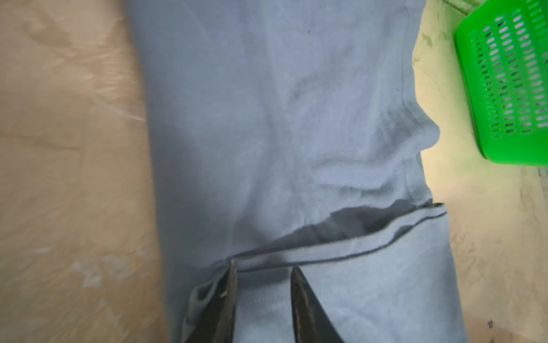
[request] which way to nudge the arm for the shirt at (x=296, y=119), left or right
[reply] Right.
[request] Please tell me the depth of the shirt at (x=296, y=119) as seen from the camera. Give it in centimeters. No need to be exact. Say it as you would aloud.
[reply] Eleven centimetres.
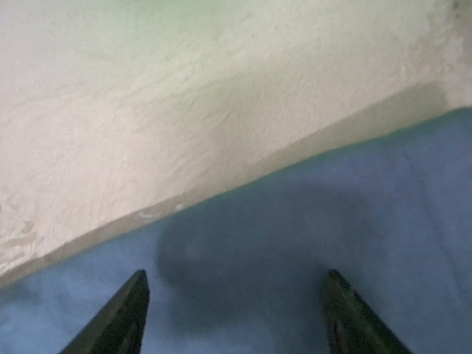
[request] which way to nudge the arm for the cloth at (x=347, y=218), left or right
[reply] Right.
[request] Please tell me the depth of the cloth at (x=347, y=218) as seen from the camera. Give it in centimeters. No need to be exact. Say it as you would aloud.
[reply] Ten centimetres.
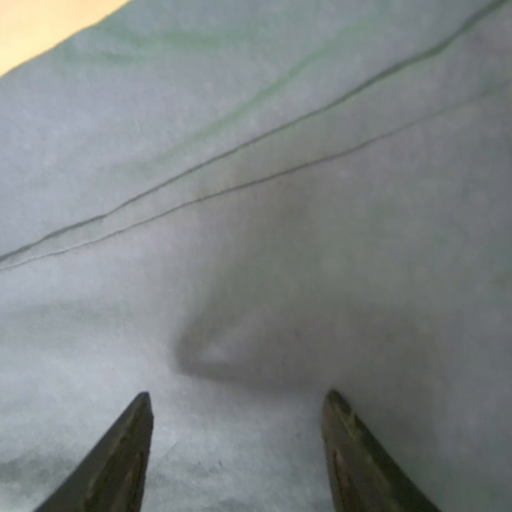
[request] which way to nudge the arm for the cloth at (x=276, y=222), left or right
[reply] Right.
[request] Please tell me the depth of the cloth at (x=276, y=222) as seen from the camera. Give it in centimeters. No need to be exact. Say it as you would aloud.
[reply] Ten centimetres.
